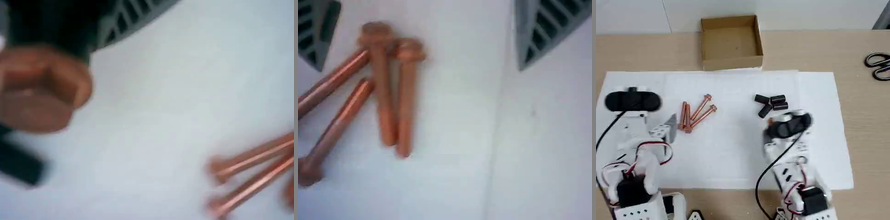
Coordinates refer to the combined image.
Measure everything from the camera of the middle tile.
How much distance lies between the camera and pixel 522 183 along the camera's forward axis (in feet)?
0.75

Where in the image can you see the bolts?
(390,91)
